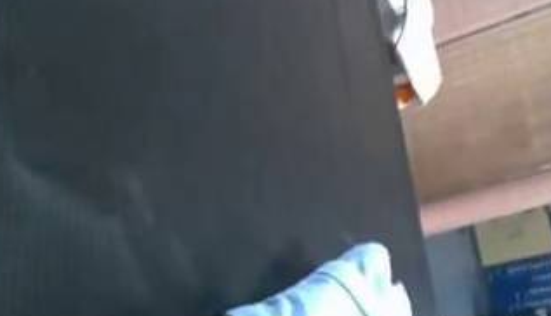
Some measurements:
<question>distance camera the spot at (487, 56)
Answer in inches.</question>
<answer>Its depth is about 74.4 in.</answer>
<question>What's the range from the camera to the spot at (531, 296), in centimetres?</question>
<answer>642.2 cm from the camera.</answer>
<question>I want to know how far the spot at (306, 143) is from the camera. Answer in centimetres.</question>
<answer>Looks like 37.7 cm.</answer>
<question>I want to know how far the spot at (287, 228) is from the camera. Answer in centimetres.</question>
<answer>The depth is 31.3 cm.</answer>
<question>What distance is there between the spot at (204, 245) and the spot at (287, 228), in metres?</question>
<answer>My estimate is 0.085 m.</answer>
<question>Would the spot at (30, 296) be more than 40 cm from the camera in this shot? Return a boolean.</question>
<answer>false</answer>
